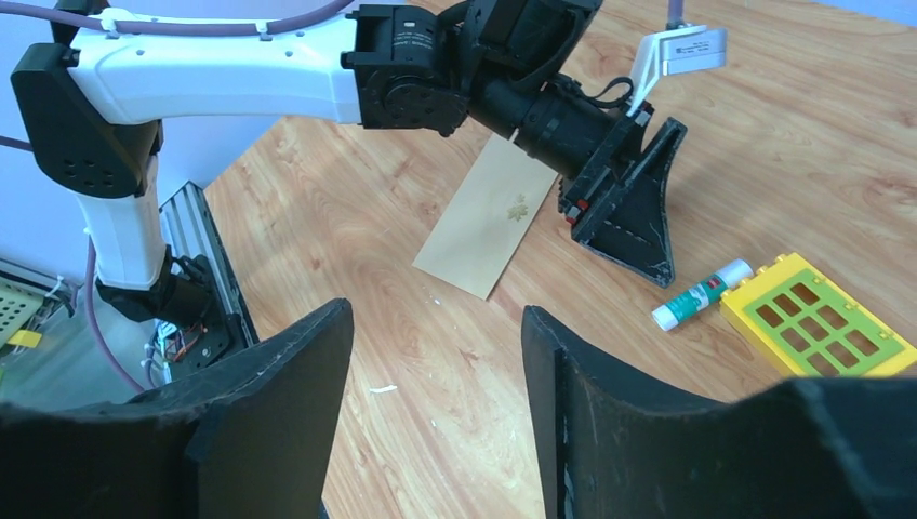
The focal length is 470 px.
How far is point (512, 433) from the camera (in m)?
0.407
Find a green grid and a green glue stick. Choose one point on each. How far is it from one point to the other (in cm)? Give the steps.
Green grid: at (861, 323), depth ≈ 30.8 cm
Green glue stick: at (705, 292), depth ≈ 37.1 cm
Gap in the image plane ≈ 7.3 cm
Depth gap = 37.1 − 30.8 = 6.3 cm
Total distance = √(gap in the image plane² + depth gap²) = √(7.3² + 6.3²) = 9.6 cm
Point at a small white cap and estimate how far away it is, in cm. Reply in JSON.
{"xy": [663, 318], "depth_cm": 37.7}
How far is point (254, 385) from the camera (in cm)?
8.1
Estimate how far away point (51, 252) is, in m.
0.809
